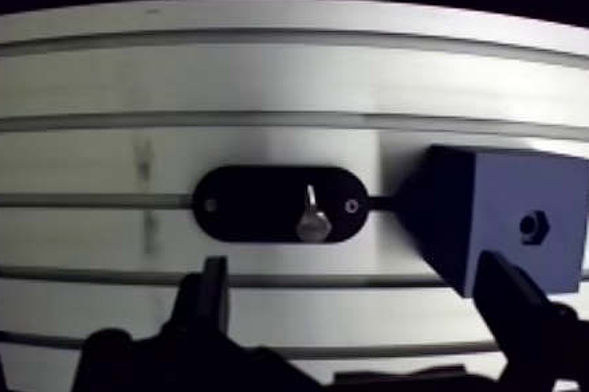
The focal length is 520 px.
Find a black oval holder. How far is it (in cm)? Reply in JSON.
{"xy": [279, 204], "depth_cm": 29.6}
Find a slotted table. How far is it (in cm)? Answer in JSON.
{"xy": [234, 86], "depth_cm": 29.8}
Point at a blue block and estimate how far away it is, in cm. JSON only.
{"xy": [509, 215], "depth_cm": 23.9}
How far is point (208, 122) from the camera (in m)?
0.308
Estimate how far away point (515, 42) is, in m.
0.290
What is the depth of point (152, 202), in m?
0.317
